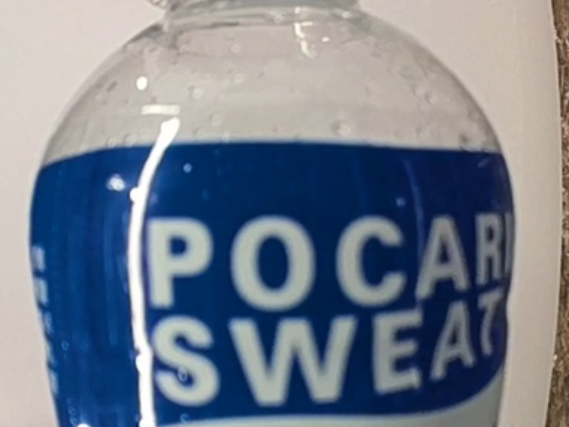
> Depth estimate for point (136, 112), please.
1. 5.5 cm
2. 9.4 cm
1.
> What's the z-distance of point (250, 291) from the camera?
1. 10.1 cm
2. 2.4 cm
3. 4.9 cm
3.
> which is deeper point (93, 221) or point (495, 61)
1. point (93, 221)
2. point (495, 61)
2.
